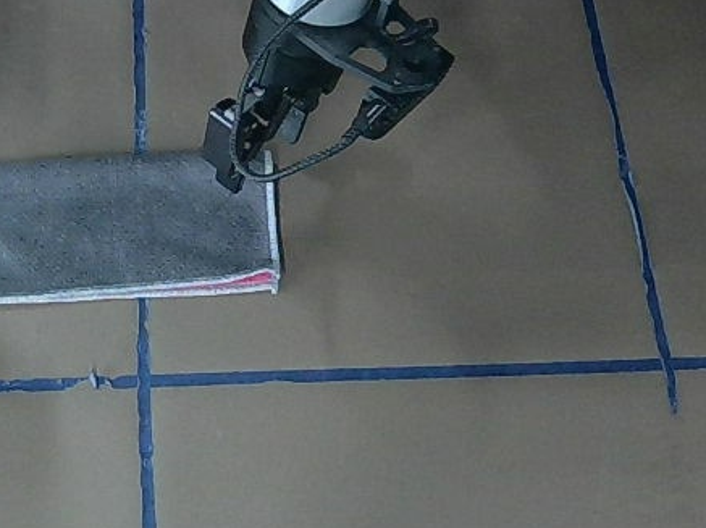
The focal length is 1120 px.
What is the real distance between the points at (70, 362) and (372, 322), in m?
0.23
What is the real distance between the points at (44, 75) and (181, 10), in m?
0.13
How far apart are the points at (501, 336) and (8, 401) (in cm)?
37.8
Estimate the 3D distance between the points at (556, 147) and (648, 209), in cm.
8.9
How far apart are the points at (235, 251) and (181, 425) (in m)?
0.15
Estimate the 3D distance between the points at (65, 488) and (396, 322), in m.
0.28
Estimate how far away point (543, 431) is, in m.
0.83
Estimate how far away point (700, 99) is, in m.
0.96
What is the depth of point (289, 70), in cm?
73.6
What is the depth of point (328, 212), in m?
0.90
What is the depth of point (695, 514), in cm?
81.0
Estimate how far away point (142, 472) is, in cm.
80.7
